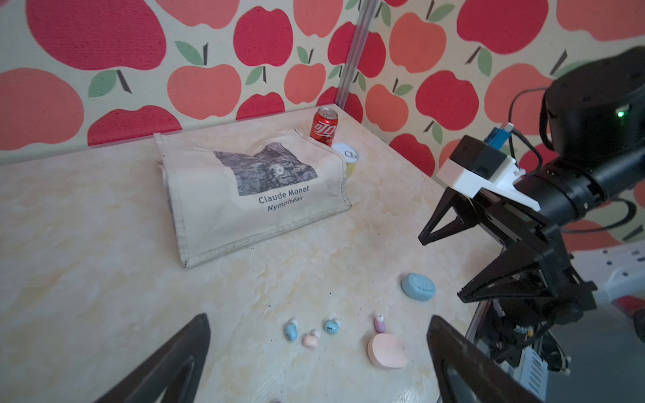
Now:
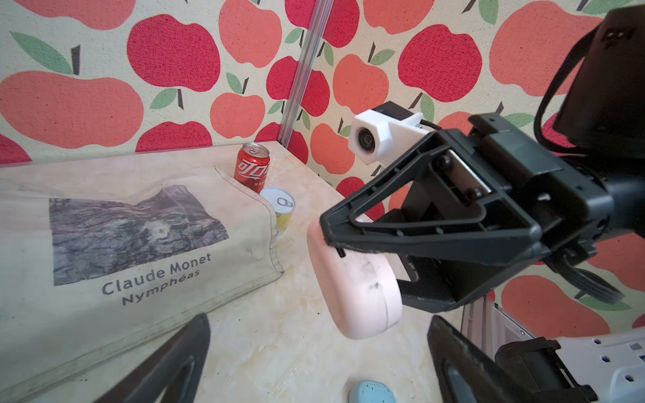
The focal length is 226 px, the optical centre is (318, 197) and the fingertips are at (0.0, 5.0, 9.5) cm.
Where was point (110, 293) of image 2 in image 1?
[262, 202]
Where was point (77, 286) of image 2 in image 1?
[248, 197]
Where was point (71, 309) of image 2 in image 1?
[248, 208]
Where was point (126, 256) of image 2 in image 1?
[265, 183]
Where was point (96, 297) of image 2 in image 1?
[257, 203]
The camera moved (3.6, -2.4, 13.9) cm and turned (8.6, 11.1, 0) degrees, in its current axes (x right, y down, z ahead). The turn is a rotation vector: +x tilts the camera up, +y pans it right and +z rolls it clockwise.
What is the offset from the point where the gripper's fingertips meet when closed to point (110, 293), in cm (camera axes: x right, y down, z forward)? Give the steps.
In image 1: (262, 202)
Lens distortion: small
Corrected for the turn = (262, 202) rotated by (-8.6, -11.1, 0) degrees = (211, 238)
Parallax in x = 211 - 110 = 101 px
Pixels from centre = 211 - 318 = -107 px
Depth = (focal length * move right - pixels from centre * move ahead) / parallax = (226 * 3.6 - (-107) * 13.9) / 101 = (813.6 - (-1487.3)) / 101 = 2300.9 / 101 = 22.8 cm
Right of the camera ~ -21.0 cm
Down from the camera ~ 9.1 cm
Offset = (right, down, depth) - fingertips = (-21.0, 9.1, 22.8) - (0.0, 5.0, 9.5) = (-21.0, 4.1, 13.3) cm
Between the fingers? no
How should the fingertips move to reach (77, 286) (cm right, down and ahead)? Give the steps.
In image 1: (248, 197)
Lens distortion: small
Corrected for the turn = (248, 197) rotated by (-8.6, -11.1, 0) degrees = (195, 233)
Parallax in x = 195 - 77 = 118 px
Pixels from centre = 195 - 318 = -123 px
Depth = (focal length * move right - pixels from centre * move ahead) / parallax = (226 * 3.6 - (-123) * 13.9) / 118 = (813.6 - (-1709.7)) / 118 = 2523.3 / 118 = 21.4 cm
Right of the camera ~ -22.9 cm
Down from the camera ~ 8.0 cm
Offset = (right, down, depth) - fingertips = (-22.9, 8.0, 21.4) - (0.0, 5.0, 9.5) = (-22.9, 3.0, 11.9) cm
Between the fingers? no
